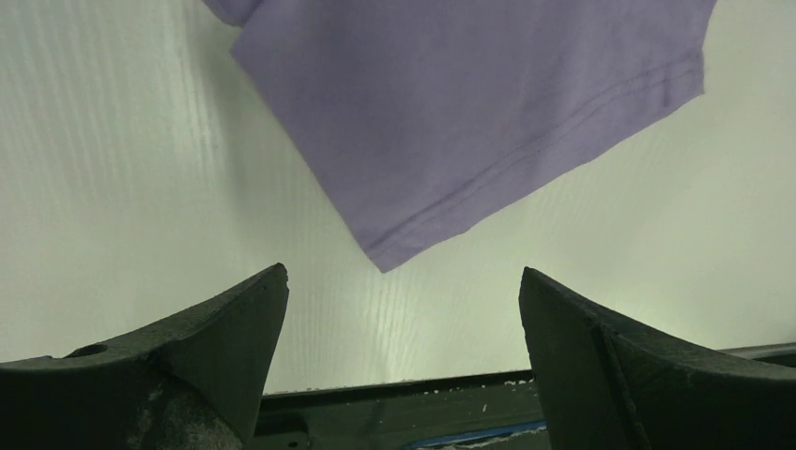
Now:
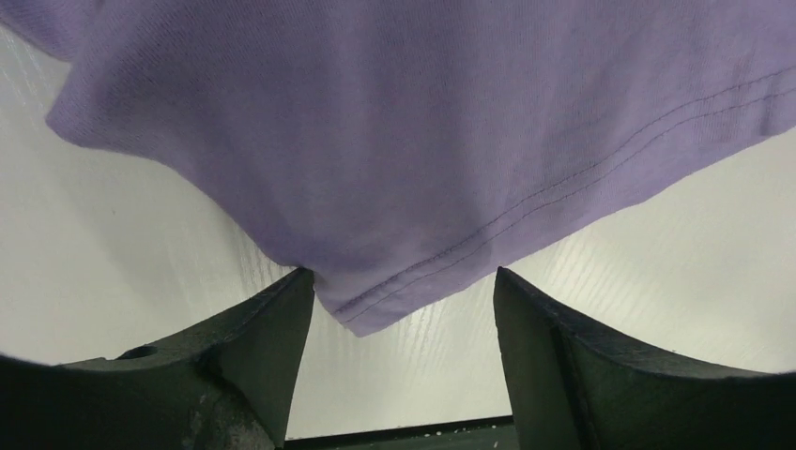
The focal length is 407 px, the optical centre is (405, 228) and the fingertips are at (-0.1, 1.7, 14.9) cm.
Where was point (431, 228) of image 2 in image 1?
[441, 172]
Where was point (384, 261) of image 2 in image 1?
[406, 199]
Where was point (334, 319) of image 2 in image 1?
[366, 253]
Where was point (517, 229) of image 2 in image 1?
[504, 177]
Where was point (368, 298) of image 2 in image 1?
[393, 235]
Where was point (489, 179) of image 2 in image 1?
[484, 134]
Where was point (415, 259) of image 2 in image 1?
[429, 200]
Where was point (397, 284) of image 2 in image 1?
[415, 223]
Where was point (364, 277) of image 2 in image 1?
[393, 212]
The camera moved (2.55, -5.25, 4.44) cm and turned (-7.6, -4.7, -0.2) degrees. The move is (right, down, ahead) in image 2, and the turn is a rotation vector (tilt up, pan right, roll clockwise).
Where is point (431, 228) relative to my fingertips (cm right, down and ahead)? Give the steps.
Match in image 1: (441, 172)
Lens distortion: small
With the camera's turn undone = (441, 172) rotated by (7.6, 4.7, 0.2) degrees = (477, 115)
Shift in y = 115 - 228 = -113 px
Pixels from centre = 115 - 228 = -113 px
Depth = (focal length * move down - pixels from centre * move ahead) / shift = (407 * (-5.25) - (-113) * 4.44) / (-113) = (-2136.75 - (-501.72)) / (-113) = -1635.03 / (-113) = 14.5 cm
Right of the camera = (x - centre x) * depth / focal length = (431 - 405) * 14.5 / 407 = 0.9 cm
Down from the camera = (y - centre y) * depth / focal length = (228 - 228) * 14.5 / 407 = 0.0 cm
From the fingertips = (right, down, depth) - fingertips = (0.9, 0.0, 14.5) - (-0.1, 1.7, 14.9) = (1.0, -1.7, -0.4) cm
Would the fingertips close on that exact spot? maybe
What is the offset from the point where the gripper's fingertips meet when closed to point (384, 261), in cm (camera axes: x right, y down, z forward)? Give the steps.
Match in image 1: (406, 199)
Lens distortion: small
With the camera's turn undone = (406, 199) rotated by (7.6, 4.7, 0.2) degrees = (440, 144)
Shift in y = 144 - 261 = -117 px
Pixels from centre = 144 - 228 = -84 px
Depth = (focal length * move down - pixels from centre * move ahead) / shift = (407 * (-5.25) - (-84) * 4.44) / (-117) = (-2136.75 - (-372.96)) / (-117) = -1763.79 / (-117) = 15.1 cm
Right of the camera = (x - centre x) * depth / focal length = (384 - 405) * 15.1 / 407 = -0.8 cm
Down from the camera = (y - centre y) * depth / focal length = (261 - 228) * 15.1 / 407 = 1.2 cm
From the fingertips = (right, down, depth) - fingertips = (-0.8, 1.2, 15.1) - (-0.1, 1.7, 14.9) = (-0.7, -0.5, 0.2) cm
Would the fingertips close on that exact spot? maybe
